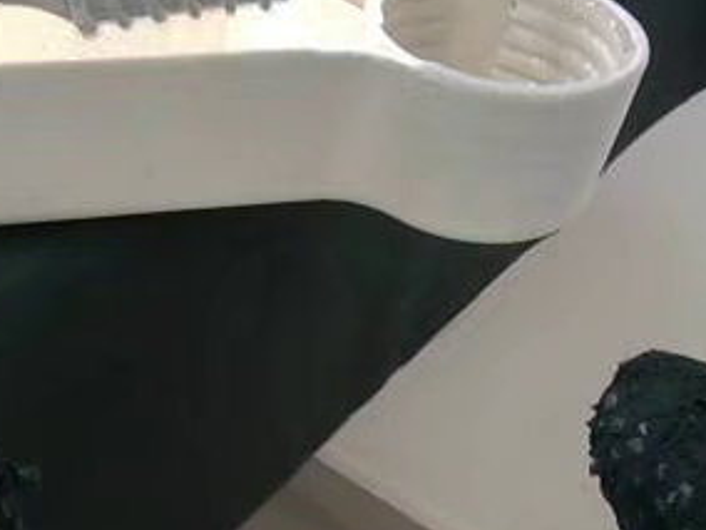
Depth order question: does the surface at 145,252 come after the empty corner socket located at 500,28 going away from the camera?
Nope

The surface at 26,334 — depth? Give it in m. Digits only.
0.184

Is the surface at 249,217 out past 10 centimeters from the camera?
Yep

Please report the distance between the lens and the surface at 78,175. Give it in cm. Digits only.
18.4

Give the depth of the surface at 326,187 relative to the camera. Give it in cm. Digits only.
20.3

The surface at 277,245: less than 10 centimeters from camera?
Nope

